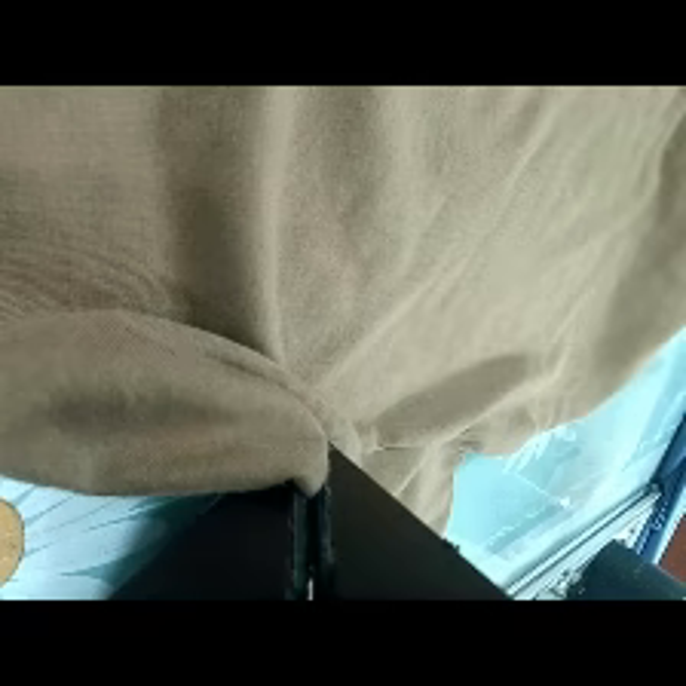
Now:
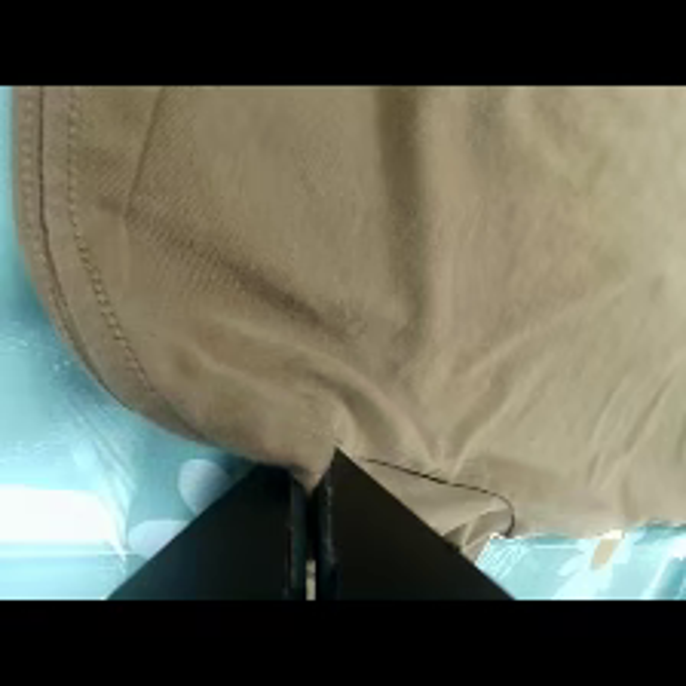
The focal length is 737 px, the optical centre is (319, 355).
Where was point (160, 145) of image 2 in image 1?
out of view
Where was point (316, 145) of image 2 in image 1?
out of view
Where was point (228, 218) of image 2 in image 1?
out of view
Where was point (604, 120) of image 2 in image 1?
out of view
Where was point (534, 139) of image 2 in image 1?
out of view
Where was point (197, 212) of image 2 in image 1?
out of view
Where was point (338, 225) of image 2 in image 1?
out of view
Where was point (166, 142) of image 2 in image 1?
out of view
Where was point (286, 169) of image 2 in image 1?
out of view
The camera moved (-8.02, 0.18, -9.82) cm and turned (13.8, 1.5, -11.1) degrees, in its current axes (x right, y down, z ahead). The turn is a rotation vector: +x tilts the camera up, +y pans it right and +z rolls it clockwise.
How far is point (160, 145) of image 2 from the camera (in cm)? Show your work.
Same point in image 1: out of view, so can't triangulate
Depth by eye ≈ 14.4 cm
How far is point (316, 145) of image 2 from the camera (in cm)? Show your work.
Same point in image 1: out of view, so can't triangulate
Depth by eye ≈ 17.0 cm
